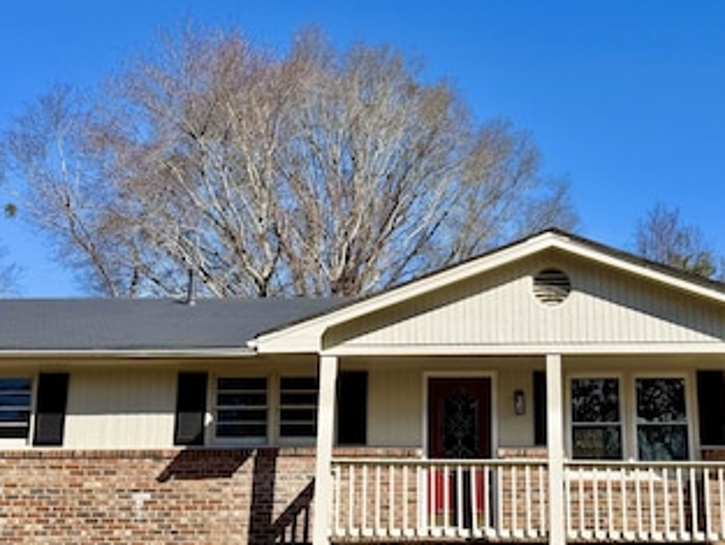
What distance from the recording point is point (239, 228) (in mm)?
25904

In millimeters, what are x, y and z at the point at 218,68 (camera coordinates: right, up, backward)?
(-3937, 5625, -26535)

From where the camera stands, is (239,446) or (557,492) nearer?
(557,492)

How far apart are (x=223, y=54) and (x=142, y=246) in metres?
5.83

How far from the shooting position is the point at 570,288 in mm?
11343

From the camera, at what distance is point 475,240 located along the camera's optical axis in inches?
1055

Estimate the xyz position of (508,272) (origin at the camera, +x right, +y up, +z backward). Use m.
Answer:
(1.82, 0.00, -11.51)

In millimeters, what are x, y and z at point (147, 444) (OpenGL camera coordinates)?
(-2932, -2354, -12894)

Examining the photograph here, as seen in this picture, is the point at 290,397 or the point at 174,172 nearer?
the point at 290,397

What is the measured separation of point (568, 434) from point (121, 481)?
609 cm

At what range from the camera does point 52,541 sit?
41.4ft

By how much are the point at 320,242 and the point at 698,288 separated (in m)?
15.7

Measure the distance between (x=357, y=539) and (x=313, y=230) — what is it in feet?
51.0

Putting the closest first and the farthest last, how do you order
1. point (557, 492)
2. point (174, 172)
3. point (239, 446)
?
point (557, 492) → point (239, 446) → point (174, 172)

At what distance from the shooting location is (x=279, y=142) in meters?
26.1

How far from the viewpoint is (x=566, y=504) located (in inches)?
425

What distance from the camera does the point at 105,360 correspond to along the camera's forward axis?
508 inches

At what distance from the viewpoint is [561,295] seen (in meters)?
11.3

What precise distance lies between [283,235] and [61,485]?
13852mm

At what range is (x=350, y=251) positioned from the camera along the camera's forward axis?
26.1 m

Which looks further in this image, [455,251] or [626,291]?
[455,251]

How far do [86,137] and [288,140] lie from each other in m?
5.77

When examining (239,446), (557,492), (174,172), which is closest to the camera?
(557,492)
